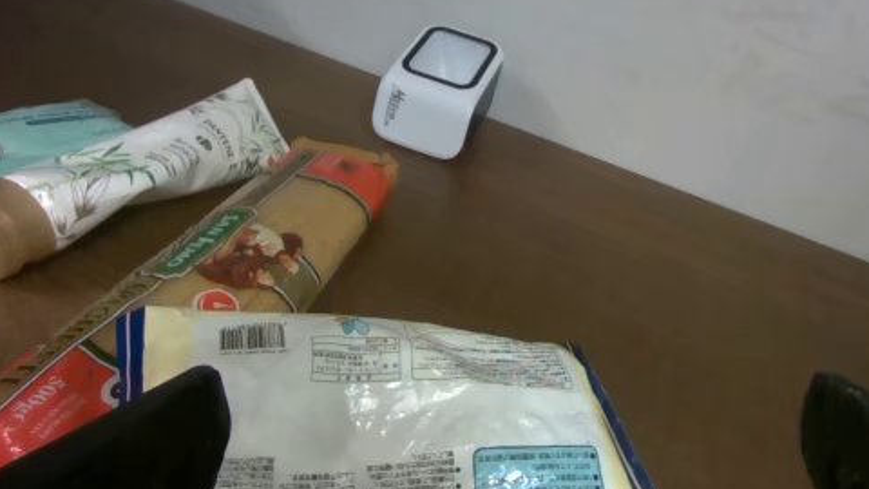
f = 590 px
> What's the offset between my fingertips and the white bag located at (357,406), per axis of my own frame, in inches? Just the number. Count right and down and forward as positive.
[-2.7, 4.8, 4.6]
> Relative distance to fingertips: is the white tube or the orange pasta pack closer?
orange pasta pack
